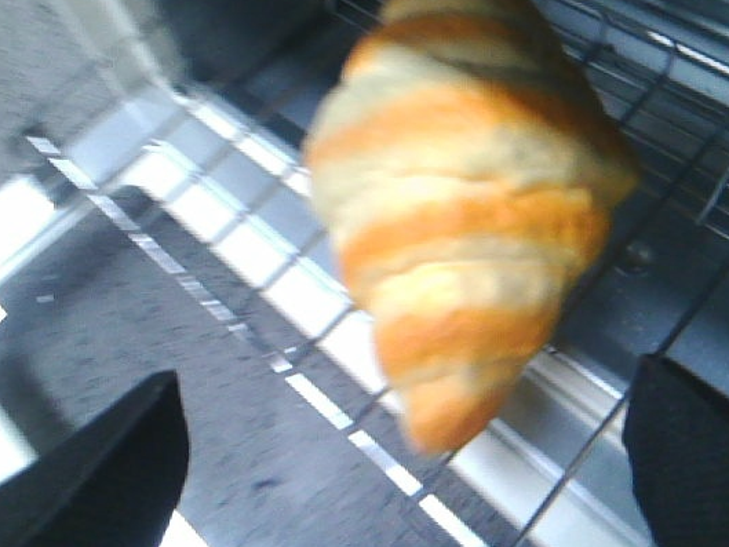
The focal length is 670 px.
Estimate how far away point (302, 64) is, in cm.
29.0
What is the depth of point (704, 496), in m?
0.08
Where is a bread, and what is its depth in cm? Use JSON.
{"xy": [467, 160], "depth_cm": 15.9}
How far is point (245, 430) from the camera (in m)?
0.25
